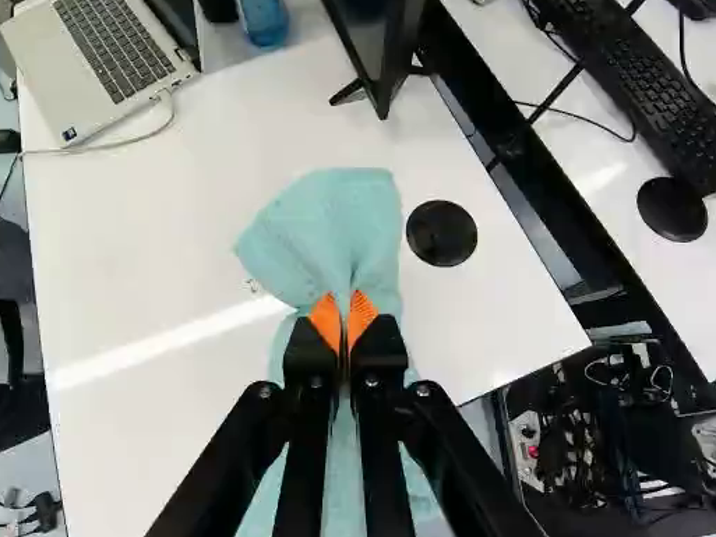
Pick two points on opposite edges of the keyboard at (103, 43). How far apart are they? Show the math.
Physical size: about 10.2 cm
Endpoints: (83, 56), (138, 21)
Size in the image = sqrt((138 - 83)^2 + (56 - 21)^2) = 65 px
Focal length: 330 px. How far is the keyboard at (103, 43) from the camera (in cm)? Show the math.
Depth = focal length * physical size / size in the image = 330 * 10.2 / 65 = 51.8 cm
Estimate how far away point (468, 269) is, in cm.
40.9
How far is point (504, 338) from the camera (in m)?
0.382
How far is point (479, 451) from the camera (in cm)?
10.1
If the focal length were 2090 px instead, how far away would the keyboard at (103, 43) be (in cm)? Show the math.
Depth = focal length * physical size / size in the image = 2090 * 10.2 / 65 = 328.0 cm
